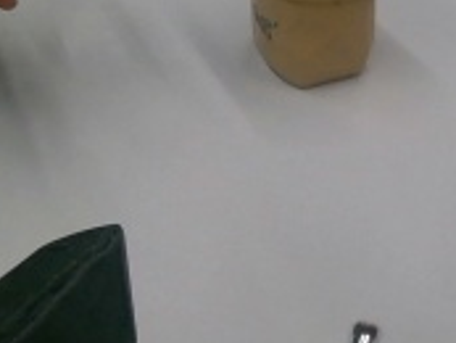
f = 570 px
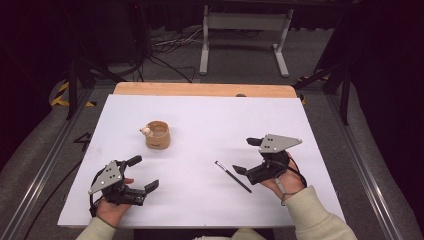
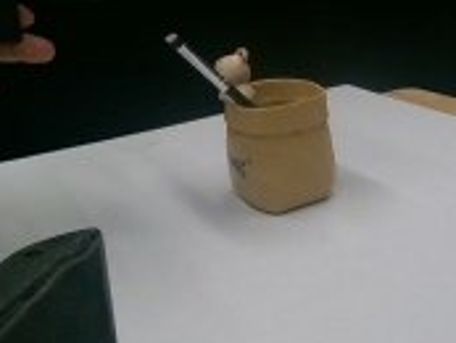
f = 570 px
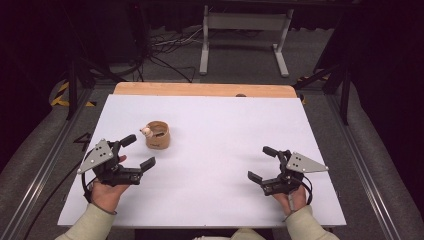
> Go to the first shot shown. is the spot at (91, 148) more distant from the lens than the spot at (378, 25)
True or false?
false
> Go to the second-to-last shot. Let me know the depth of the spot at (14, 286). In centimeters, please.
Close to 7.3 cm.
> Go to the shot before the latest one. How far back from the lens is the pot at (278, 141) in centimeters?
38.1 cm or so.
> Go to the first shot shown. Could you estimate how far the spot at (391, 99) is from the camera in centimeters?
About 34.6 cm from the camera.
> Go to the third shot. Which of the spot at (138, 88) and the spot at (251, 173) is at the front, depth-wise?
The spot at (251, 173) is the nearer one.
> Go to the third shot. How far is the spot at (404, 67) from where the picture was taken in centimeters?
It's about 139.9 cm away.
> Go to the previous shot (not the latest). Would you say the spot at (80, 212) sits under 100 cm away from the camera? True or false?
true
